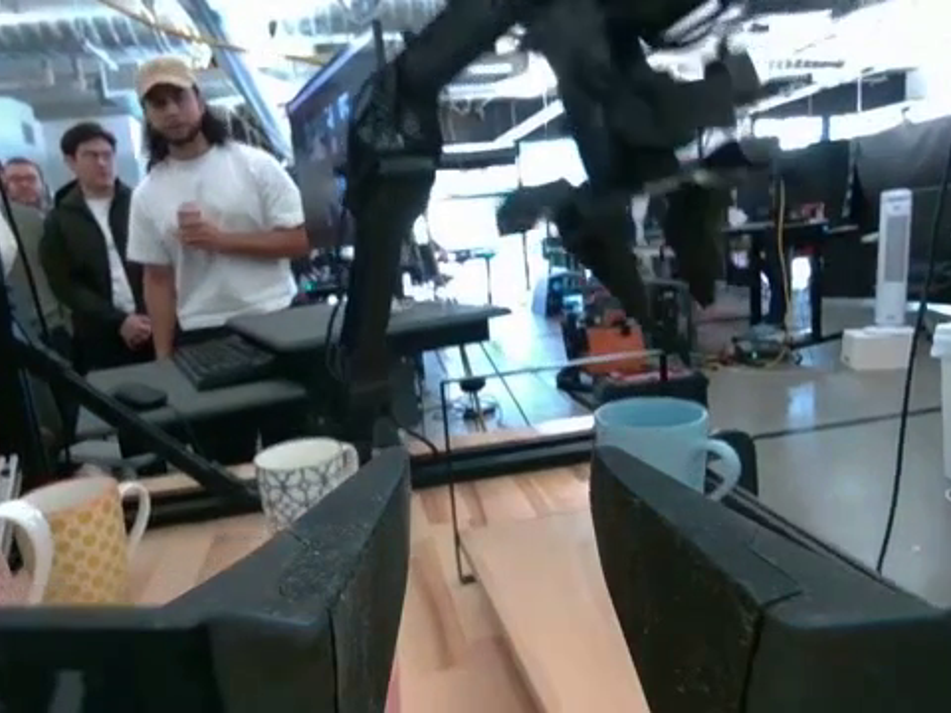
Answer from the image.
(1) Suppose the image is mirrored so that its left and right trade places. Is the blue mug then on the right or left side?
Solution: left
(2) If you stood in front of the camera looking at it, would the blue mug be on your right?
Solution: no
